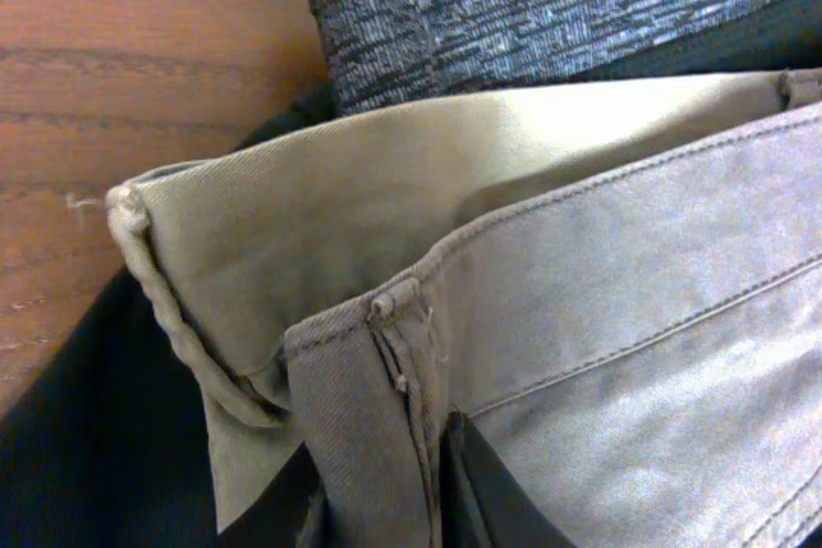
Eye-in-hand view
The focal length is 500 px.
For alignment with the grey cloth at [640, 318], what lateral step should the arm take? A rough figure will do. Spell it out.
six centimetres to the right
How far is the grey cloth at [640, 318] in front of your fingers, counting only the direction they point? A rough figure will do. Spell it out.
four centimetres
